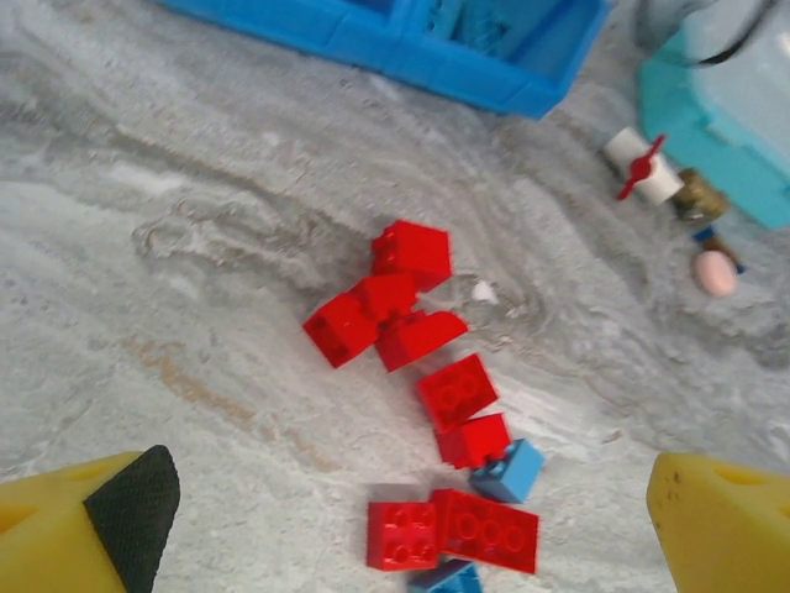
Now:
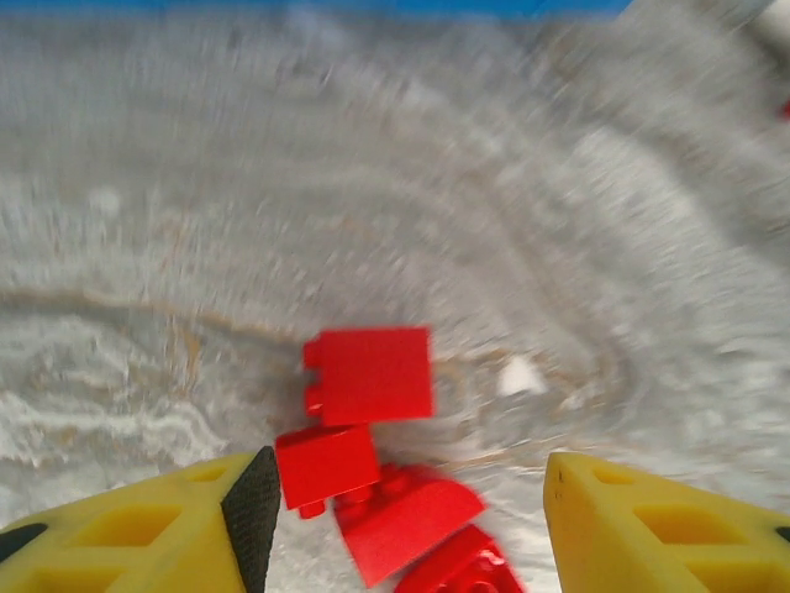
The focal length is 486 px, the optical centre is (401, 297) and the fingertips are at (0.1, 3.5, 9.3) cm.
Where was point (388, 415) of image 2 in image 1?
[428, 268]
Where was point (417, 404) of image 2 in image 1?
[443, 267]
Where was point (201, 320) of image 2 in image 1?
[317, 213]
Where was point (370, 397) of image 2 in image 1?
[418, 258]
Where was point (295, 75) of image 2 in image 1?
[372, 107]
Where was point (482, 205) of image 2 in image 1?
[466, 198]
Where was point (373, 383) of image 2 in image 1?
[421, 250]
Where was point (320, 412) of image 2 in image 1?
[393, 261]
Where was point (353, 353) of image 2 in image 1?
[413, 233]
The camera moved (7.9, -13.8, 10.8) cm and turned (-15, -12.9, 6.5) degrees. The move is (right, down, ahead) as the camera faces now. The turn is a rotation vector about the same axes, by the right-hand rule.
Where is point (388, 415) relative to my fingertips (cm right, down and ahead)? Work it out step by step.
Match in image 1: (428, 268)
Lens distortion: small
Corrected for the turn = (428, 268) rotated by (15, 12.9, -6.5) degrees = (535, 121)
Shift in y = 121 − 415 = -294 px
Pixels from centre = 121 − 297 = -176 px
Depth = (focal length × move down − pixels from centre × move ahead) ÷ shift = (486 × (-13.8) − (-176) × 10.8) ÷ (-294) = (-6706.8 − (-1900.8)) ÷ (-294) = -4806 ÷ (-294) = 16.3 cm
Right of the camera = (x − centre x) × depth ÷ focal length = (388 − 401) × 16.3 ÷ 486 = -0.4 cm
Down from the camera = (y − centre y) × depth ÷ focal length = (415 − 297) × 16.3 ÷ 486 = 4.0 cm
From the fingertips = (right, down, depth) − fingertips = (-0.4, 4.0, 16.3) − (0.1, 3.5, 9.3) = (-0.5, 0.5, 7.0) cm
Would closing now pinch that exact spot? no
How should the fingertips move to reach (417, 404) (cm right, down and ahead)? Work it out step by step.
Match in image 1: (443, 267)
Lens distortion: small
Corrected for the turn = (443, 267) rotated by (15, 12.9, -6.5) degrees = (552, 117)
Shift in y = 117 − 404 = -287 px
Pixels from centre = 117 − 297 = -180 px
Depth = (focal length × move down − pixels from centre × move ahead) ÷ shift = (486 × (-13.8) − (-180) × 10.8) ÷ (-287) = (-6706.8 − (-1944)) ÷ (-287) = -4762.8 ÷ (-287) = 16.6 cm
Right of the camera = (x − centre x) × depth ÷ focal length = (417 − 401) × 16.6 ÷ 486 = 0.5 cm
Down from the camera = (y − centre y) × depth ÷ focal length = (404 − 297) × 16.6 ÷ 486 = 3.7 cm
From the fingertips = (right, down, depth) − fingertips = (0.5, 3.7, 16.6) − (0.1, 3.5, 9.3) = (0.4, 0.2, 7.3) cm
Would closing now pinch that exact spot? no
